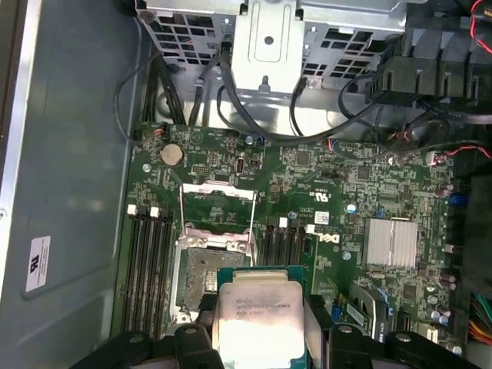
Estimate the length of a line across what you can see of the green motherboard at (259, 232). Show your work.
Actual size ≈ 30.0 cm
Edges: (123, 230), (444, 236)
Apparent size = √((444 - 123)² + (236 - 230)²) = 321 px
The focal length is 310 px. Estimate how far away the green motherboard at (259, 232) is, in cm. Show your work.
Depth = focal length · actual size / apparent size = 310 · 30.0 / 321 = 29.0 cm
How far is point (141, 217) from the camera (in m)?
0.276
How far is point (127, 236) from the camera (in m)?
0.285
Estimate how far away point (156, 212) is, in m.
0.269
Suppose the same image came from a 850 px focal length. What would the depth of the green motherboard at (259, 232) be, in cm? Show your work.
Depth = focal length · actual size / apparent size = 850 · 30.0 / 321 = 79.4 cm
